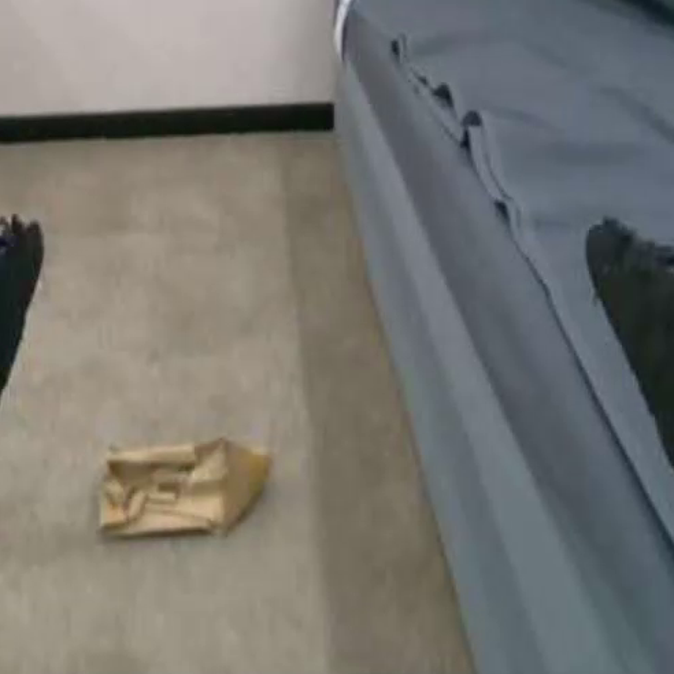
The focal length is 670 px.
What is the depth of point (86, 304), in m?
1.021
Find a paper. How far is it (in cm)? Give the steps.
Pixel: (166, 488)
Endpoints: (100, 491), (264, 483)
Apparent span = √((264 − 100)² + (491 − 483)²) = 164 px
Real span ≈ 17.5 cm
Depth = focal length × real span ÷ apparent span = 670 × 17.5 ÷ 164 = 71.5 cm
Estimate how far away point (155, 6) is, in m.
1.404
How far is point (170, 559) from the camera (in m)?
0.684
